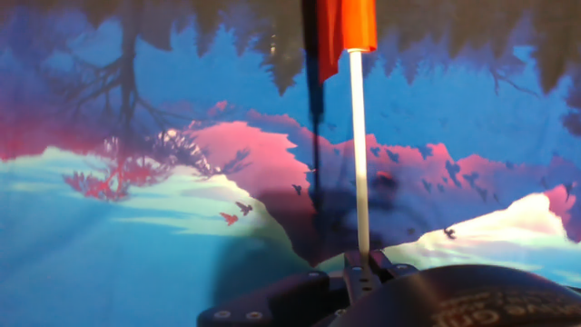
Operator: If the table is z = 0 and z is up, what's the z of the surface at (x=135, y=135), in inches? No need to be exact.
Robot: Approximately 0 inches
